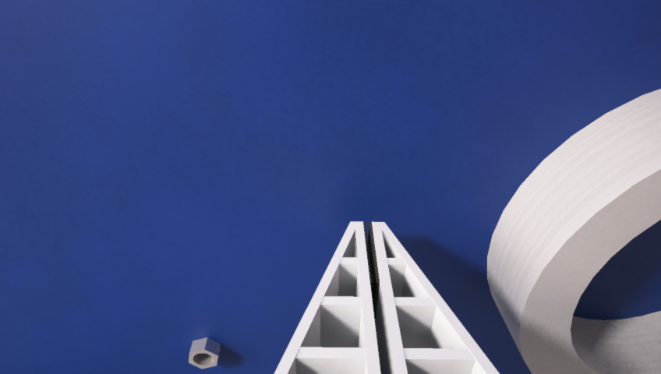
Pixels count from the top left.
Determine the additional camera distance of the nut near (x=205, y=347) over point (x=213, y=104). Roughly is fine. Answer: 0.04m
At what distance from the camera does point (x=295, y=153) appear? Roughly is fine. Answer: 0.11m
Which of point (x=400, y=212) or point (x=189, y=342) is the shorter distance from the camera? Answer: Point (x=400, y=212)
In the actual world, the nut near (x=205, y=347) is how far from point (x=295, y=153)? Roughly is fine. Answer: 0.08m
